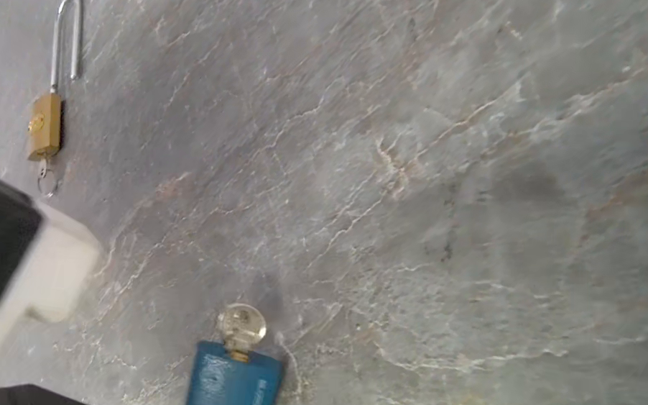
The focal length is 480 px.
**How far away does the spot at (x=47, y=311) sit from the point where this was shot, in metres? Leave out the unit.**
0.137

**From the camera's point of view, which is nearer: the worktop located at (x=527, y=149) or the spot at (x=163, y=173)?**
worktop located at (x=527, y=149)

**I'm trying to figure out if the spot at (x=470, y=262) or the spot at (x=97, y=301) is closer to the camera. Which?**
spot at (x=470, y=262)

**Estimate depth: the spot at (x=87, y=11). [metres] Leave out the unit.**
0.401

**Find the distance between the spot at (x=251, y=119) and the worktop located at (x=527, y=149). [metres] Leave out the unit.**
0.129

**How far into the scene is the spot at (x=251, y=119), counting from the camera, in metres? Leave out the unit.**
0.240

**The spot at (x=279, y=372) — depth, in metres? Leave out the unit.**
0.204

